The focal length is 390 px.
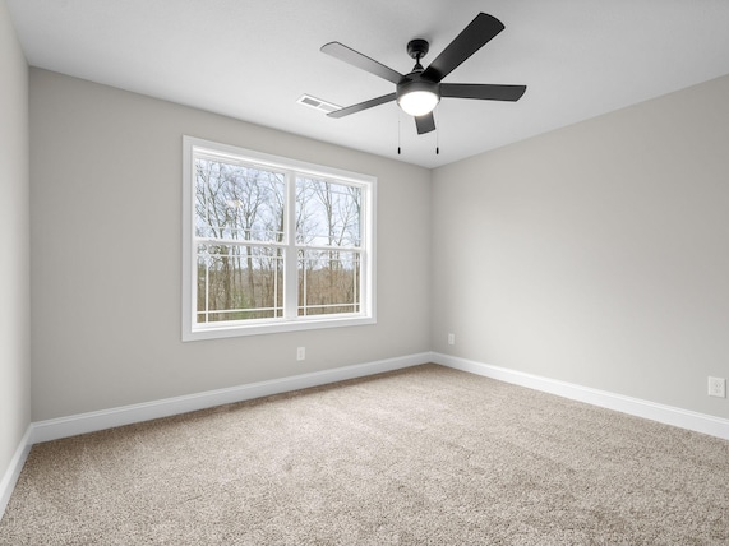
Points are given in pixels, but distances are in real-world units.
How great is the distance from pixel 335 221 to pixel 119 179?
200cm

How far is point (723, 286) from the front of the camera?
2.60 metres

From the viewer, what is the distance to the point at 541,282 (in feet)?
12.2

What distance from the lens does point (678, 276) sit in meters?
2.81

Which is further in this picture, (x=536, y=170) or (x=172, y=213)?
(x=536, y=170)

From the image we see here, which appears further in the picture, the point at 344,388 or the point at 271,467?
the point at 344,388

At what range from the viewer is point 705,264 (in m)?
2.68

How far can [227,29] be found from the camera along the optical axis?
7.27 feet

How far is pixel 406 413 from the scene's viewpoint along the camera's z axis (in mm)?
3105

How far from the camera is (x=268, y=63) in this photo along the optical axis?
2.54 metres

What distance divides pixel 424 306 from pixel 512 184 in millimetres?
1803

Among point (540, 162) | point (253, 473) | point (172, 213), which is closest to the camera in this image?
point (253, 473)

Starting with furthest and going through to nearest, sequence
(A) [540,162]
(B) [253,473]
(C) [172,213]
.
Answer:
1. (A) [540,162]
2. (C) [172,213]
3. (B) [253,473]

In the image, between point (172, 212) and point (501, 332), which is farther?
point (501, 332)

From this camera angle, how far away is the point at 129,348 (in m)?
2.95

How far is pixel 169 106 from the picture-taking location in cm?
313

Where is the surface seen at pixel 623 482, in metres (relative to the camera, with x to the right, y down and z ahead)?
(1.40, 1.13, 2.03)

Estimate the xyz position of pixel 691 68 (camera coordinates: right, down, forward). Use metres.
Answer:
(2.17, -1.36, 2.49)

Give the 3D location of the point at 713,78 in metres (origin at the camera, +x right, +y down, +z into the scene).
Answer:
(2.43, -1.36, 2.61)

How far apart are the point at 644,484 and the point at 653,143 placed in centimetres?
245

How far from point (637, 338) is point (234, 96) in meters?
3.72

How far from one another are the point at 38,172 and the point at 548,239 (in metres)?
4.08

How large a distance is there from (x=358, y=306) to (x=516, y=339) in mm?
1747
